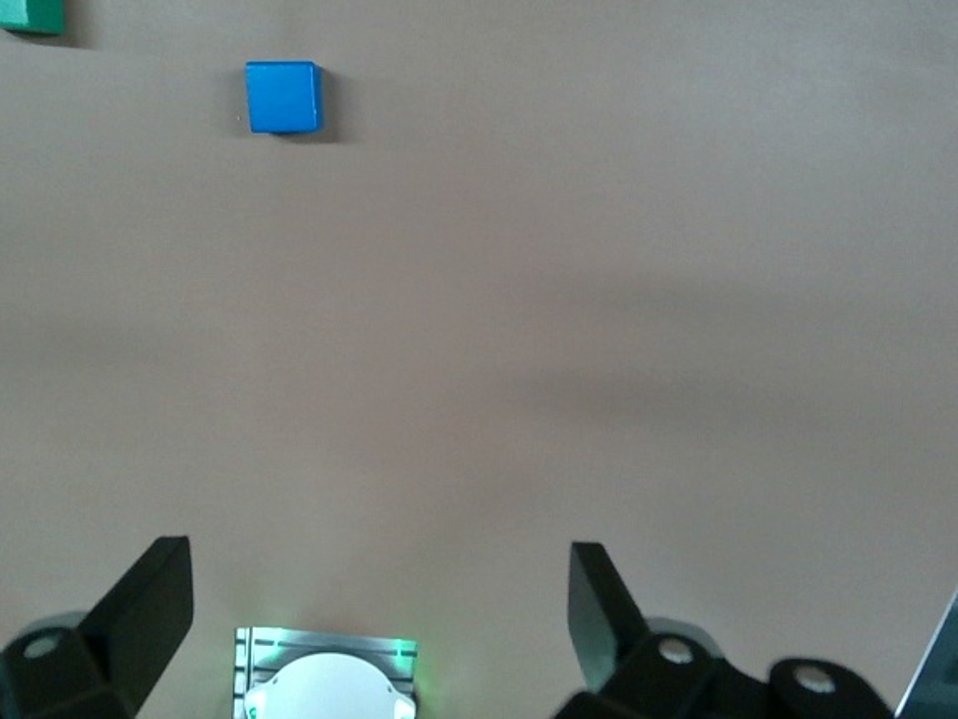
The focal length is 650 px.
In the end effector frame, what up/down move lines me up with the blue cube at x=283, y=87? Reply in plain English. A correction of 19.4 cm up.
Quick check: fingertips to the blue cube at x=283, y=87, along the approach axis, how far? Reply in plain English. Around 32.9 cm forward.
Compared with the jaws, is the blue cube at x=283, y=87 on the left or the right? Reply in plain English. Going by the photo, left.
